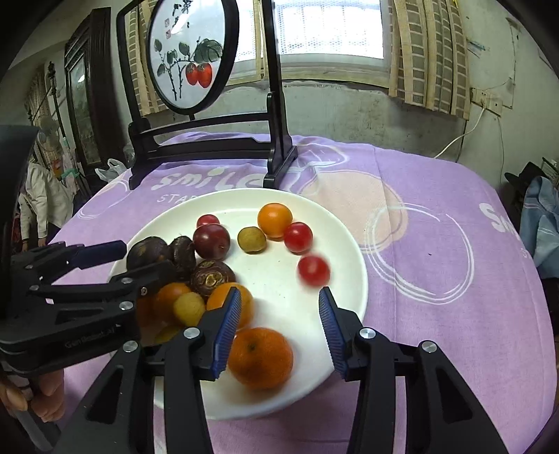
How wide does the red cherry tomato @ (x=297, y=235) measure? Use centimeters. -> 2.8 cm
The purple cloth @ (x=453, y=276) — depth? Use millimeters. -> 170 mm
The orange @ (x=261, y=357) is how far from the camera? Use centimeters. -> 11.4 cm
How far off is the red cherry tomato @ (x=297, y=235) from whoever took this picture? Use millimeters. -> 206 mm
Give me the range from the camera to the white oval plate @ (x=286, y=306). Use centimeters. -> 17.8 cm
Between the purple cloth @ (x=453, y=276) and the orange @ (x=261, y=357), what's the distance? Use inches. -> 8.0 in
